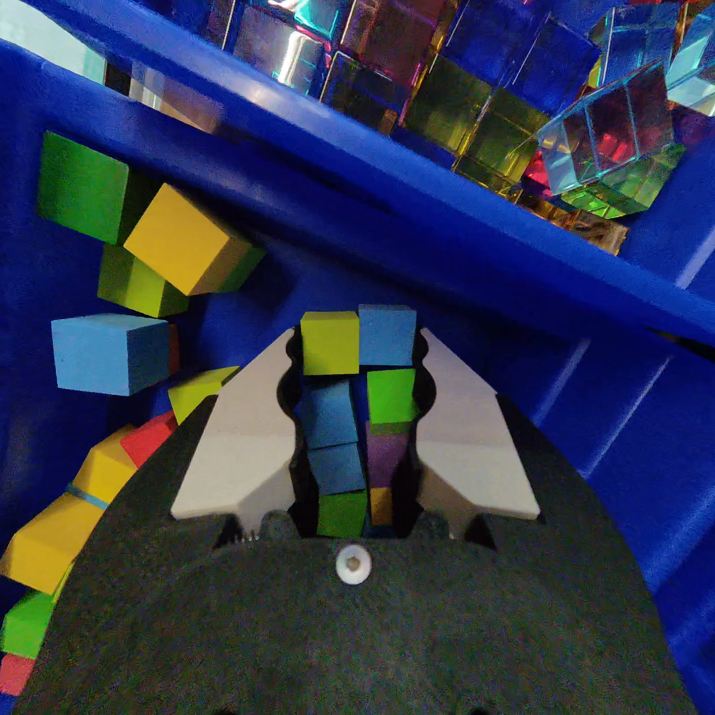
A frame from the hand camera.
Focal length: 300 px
Camera distance of the spot at pixel (236, 407)? No need to be exact.
Answer:
0.09 meters
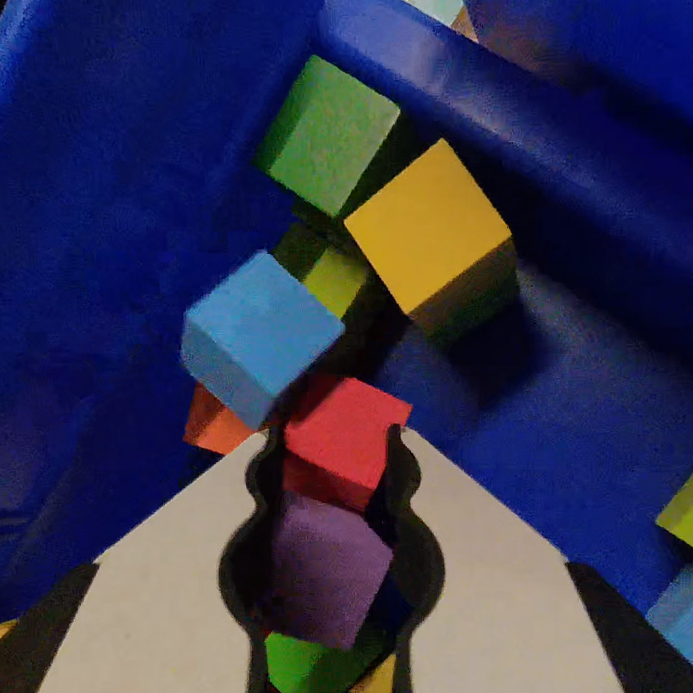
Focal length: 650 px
Camera distance of the spot at pixel (461, 195)? No need to be exact.
Answer:
0.14 meters
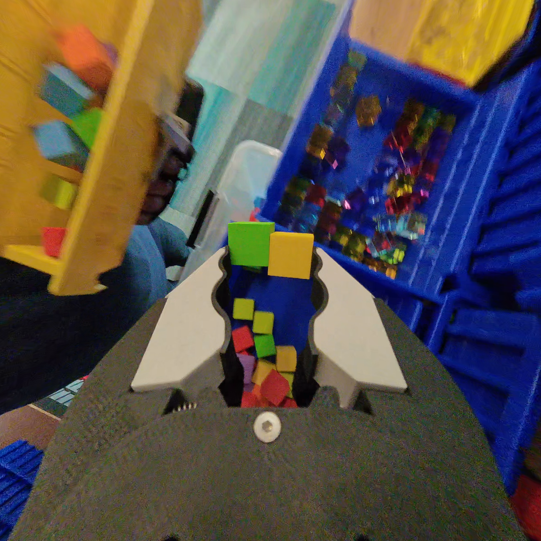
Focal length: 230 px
Camera distance of the spot at pixel (361, 175)? No need to be exact.
Answer:
0.34 meters
